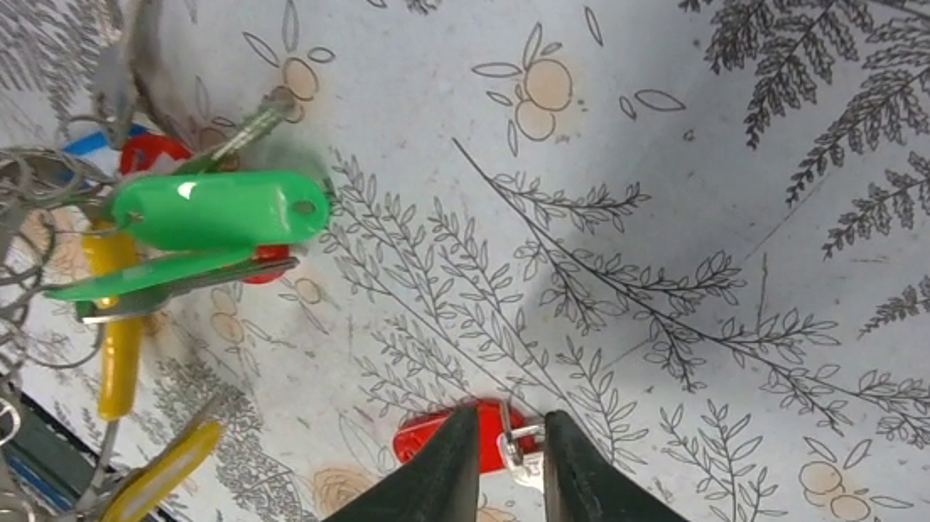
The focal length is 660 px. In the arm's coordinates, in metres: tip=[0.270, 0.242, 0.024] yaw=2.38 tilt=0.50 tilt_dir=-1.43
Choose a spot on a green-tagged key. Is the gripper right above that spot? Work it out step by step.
Green-tagged key: at (250, 208)
Going straight down, the gripper lands at: (545, 371)
Gap right in the image ≈ -0.068 m
Gap up in the image ≈ 0.040 m
Image right, in the arm's axes = (cos(yaw), sin(yaw)) = (cos(2.38), sin(2.38)) = (-0.724, 0.690)
Image up, in the arm's axes = (-sin(yaw), cos(yaw)) = (-0.690, -0.724)
Move = gap right * image right + gap up * image up = -0.068 * (-0.724, 0.690) + 0.040 * (-0.690, -0.724) = (0.022, -0.076) m
Goal = tip + move = (0.270, 0.242) + (0.022, -0.076) = (0.292, 0.166) m
Distance to move = sqrt(0.022^2 + (-0.076)^2) = 0.079 m
Lined up (within 0.02 m)? 0.079 >= 0.02, so no
